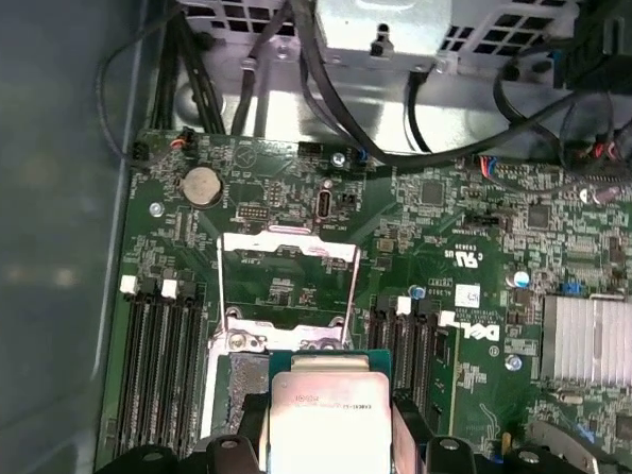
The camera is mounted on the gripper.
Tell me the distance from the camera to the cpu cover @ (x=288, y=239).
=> About 224 mm.
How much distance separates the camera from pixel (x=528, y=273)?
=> About 226 mm.
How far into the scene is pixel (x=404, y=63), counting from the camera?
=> About 155 mm.
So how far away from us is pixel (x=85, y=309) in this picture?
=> About 195 mm.
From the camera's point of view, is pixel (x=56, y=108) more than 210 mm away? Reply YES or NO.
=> NO.
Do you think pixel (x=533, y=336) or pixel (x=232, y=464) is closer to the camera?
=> Pixel (x=232, y=464).
